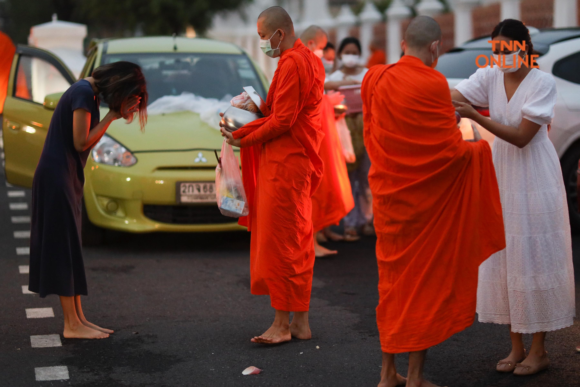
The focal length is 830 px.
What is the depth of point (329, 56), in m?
8.20
